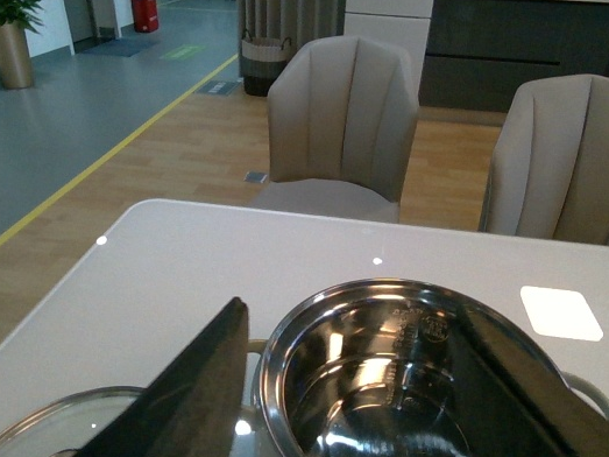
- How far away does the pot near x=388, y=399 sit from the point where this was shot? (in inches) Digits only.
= 17.6
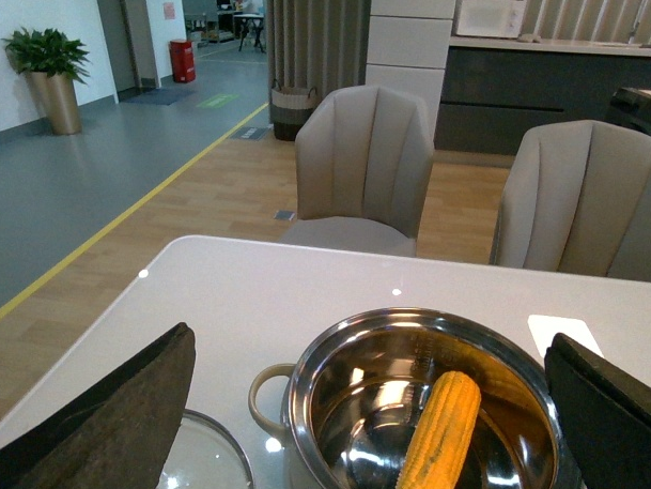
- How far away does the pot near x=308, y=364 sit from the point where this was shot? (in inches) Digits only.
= 15.2
